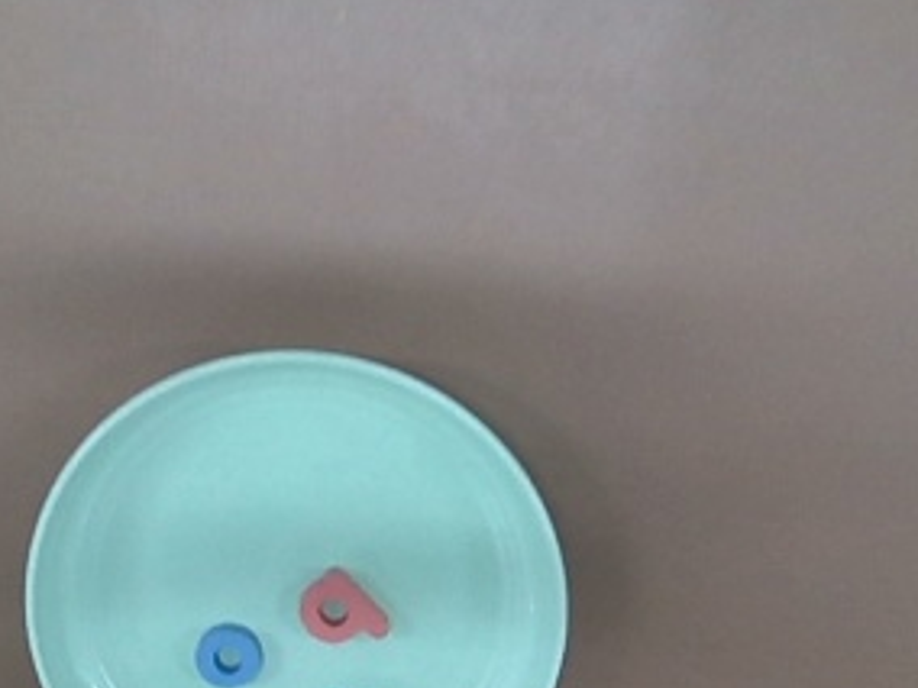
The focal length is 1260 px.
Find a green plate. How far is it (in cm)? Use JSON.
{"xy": [250, 476], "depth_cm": 47.2}
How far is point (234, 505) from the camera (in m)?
0.475
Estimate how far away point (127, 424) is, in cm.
45.2
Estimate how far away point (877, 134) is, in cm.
44.3
